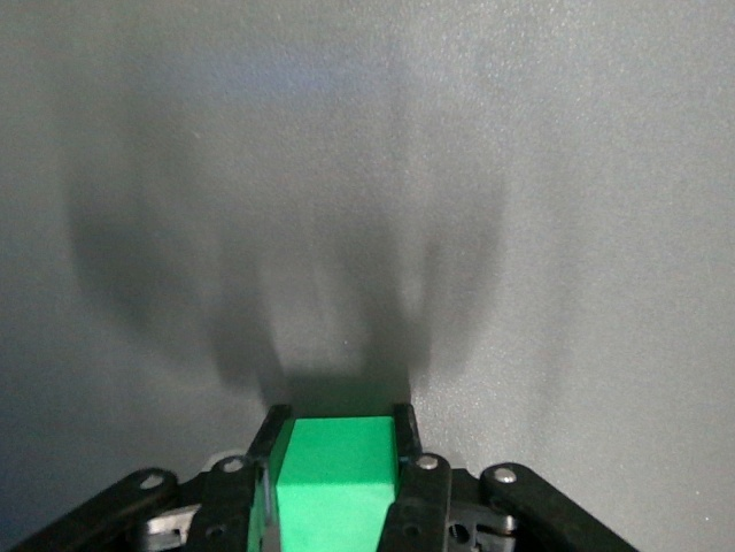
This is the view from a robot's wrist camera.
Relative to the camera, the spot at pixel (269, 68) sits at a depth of 13 cm.
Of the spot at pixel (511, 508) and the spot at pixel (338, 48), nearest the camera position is the spot at pixel (511, 508).
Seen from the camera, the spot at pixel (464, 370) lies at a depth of 15 cm.
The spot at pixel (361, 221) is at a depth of 14 cm.
